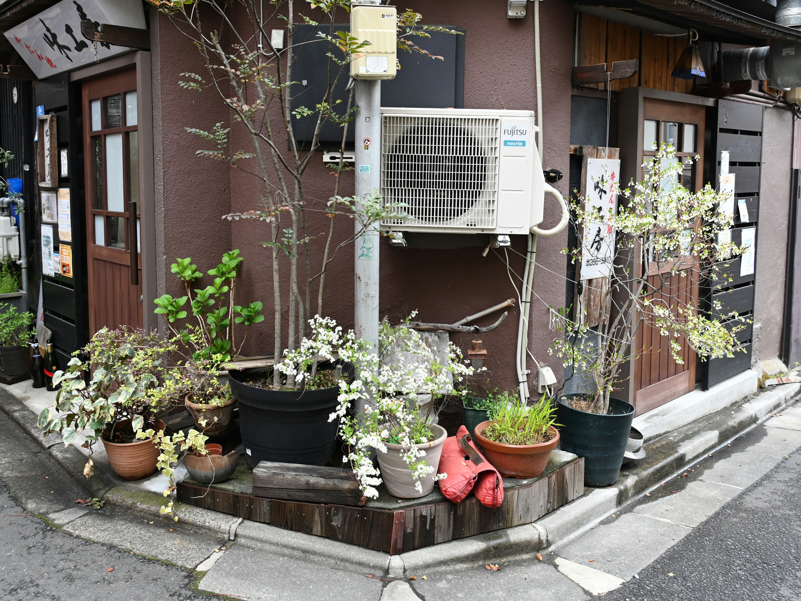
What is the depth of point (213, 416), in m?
4.29
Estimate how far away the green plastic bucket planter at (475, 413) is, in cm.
461.7
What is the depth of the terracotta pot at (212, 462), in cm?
406.6
